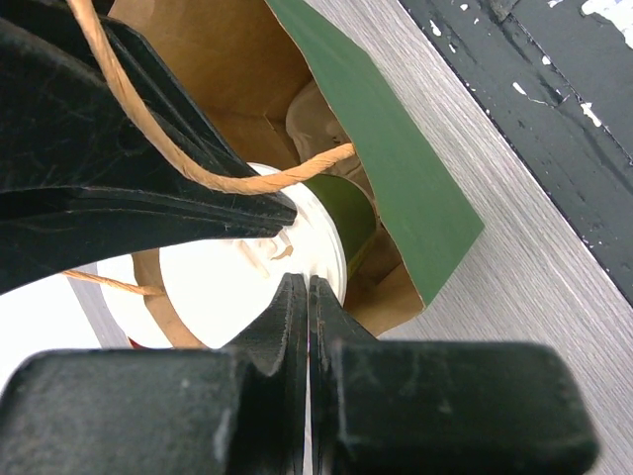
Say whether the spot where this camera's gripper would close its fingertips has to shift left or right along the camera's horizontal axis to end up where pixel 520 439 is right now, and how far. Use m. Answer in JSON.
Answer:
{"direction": "right", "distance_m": 0.019}

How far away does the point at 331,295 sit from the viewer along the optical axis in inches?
4.85

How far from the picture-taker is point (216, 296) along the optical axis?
166 millimetres

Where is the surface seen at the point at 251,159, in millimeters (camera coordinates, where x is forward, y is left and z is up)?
(340, 57, 70)

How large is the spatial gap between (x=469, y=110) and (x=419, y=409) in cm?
37.1

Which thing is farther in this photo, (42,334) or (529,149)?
(42,334)

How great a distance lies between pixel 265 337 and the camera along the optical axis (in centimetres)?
8.8

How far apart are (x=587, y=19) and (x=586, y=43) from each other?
0.69 inches

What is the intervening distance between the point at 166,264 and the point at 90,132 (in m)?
0.11

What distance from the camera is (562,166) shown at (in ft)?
1.06

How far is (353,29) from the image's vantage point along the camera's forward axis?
39.3cm

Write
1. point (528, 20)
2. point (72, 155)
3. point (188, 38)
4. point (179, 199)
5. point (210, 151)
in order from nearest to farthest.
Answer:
point (72, 155)
point (179, 199)
point (210, 151)
point (188, 38)
point (528, 20)

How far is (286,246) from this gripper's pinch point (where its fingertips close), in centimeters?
1.8

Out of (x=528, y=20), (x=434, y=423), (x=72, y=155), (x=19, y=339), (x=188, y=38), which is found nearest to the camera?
(x=434, y=423)

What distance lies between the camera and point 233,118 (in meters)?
0.35

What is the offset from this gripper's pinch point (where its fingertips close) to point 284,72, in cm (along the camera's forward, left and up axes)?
(20.6, 2.7, 17.1)

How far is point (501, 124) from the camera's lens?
1.119 ft

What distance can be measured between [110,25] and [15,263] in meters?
0.07

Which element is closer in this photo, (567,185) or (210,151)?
(210,151)

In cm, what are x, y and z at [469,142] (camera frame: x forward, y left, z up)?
(35.6, -14.0, 9.0)

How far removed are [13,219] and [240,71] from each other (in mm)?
272

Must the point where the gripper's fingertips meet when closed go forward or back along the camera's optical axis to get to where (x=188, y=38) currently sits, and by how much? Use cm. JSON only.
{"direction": "forward", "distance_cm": 9.2}

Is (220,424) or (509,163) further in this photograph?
(509,163)

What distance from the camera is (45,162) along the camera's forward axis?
63 millimetres

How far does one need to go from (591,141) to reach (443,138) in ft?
0.39

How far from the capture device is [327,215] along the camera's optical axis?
14.8 centimetres

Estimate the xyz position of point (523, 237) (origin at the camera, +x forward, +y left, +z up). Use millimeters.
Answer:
(345, -184, 2)
